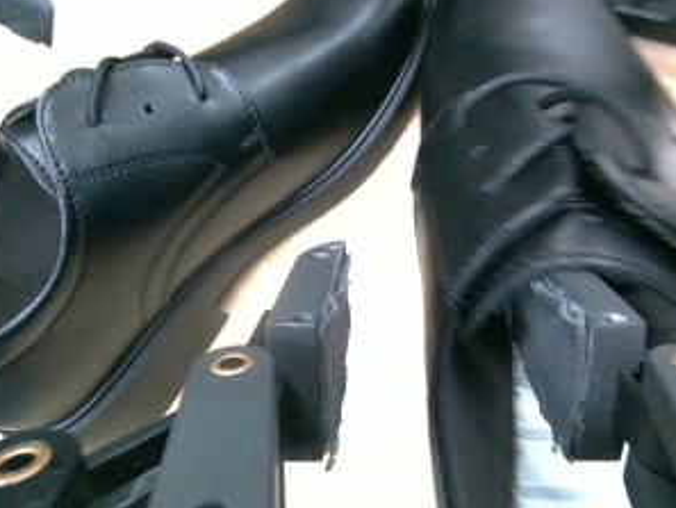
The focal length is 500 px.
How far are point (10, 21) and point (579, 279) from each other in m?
0.29

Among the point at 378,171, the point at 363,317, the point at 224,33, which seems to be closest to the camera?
the point at 363,317

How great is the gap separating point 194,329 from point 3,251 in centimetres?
7.7

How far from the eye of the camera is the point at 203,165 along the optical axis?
0.599 feet

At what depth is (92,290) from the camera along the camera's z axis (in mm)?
174

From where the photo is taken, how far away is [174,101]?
179 mm

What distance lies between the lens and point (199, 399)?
2.57 inches

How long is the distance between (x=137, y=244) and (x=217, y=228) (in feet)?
0.10

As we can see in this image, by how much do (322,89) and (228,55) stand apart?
38 millimetres

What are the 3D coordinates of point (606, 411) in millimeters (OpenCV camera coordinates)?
(40, 23, 70)

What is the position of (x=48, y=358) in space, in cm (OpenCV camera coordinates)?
(-9.7, 3.6, 17.9)

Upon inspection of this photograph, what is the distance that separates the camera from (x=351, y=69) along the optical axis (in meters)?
0.21

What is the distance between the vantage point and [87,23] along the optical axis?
1.352ft

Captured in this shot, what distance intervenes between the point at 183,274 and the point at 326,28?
0.393ft

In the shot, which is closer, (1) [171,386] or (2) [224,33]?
(1) [171,386]

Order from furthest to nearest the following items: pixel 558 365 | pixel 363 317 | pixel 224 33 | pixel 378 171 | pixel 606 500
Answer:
pixel 224 33 → pixel 378 171 → pixel 363 317 → pixel 606 500 → pixel 558 365

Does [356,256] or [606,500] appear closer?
[606,500]

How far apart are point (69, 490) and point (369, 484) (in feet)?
0.47

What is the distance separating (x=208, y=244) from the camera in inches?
7.98

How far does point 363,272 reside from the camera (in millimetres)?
220

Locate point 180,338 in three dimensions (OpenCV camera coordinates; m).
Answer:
(-0.066, 0.036, 0.219)

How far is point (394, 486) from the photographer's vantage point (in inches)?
7.01
